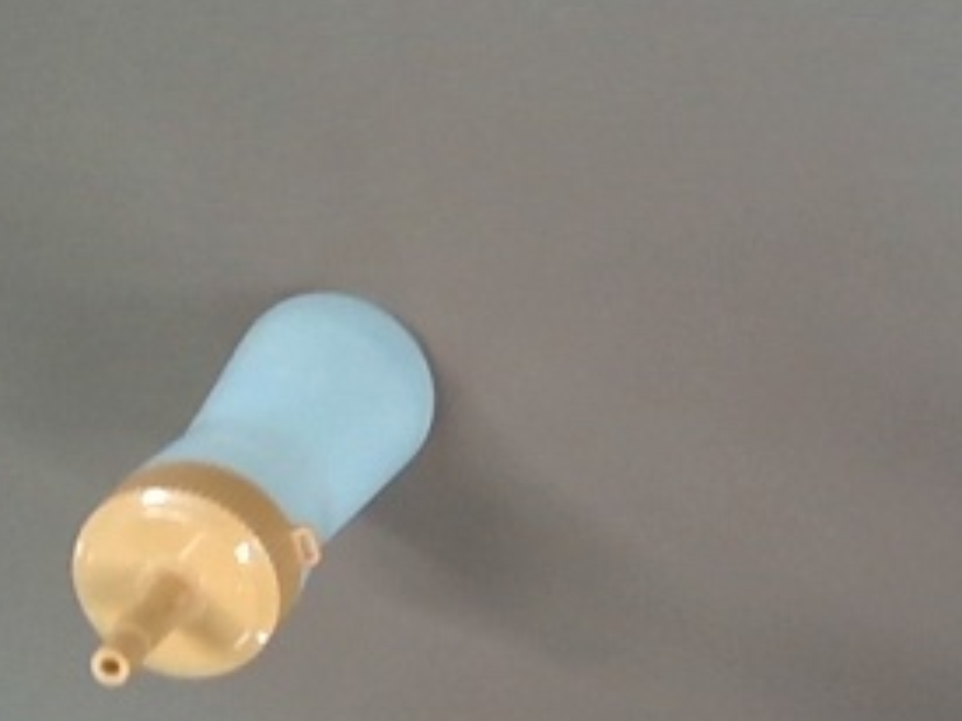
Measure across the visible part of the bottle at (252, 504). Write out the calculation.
Physical span ≈ 4.9 cm
Endpoints: (178, 440), (316, 559)
Span in pixels = √((316 − 178)² + (559 − 440)²) = 182 px
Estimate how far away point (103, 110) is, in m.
0.444
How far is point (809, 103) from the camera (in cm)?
42.4
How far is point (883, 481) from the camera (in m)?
0.473
